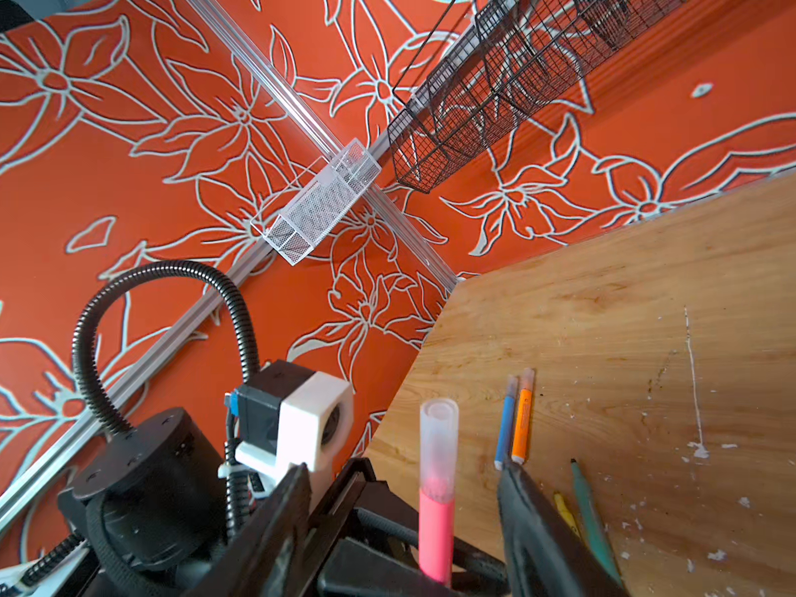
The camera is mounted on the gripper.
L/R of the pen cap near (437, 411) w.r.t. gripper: Right.
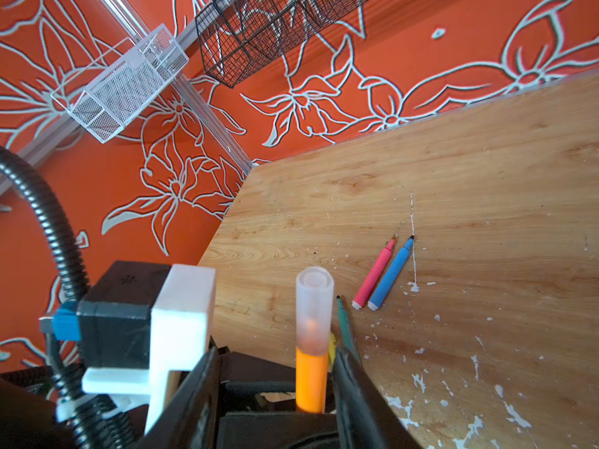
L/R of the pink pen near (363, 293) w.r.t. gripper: Right.
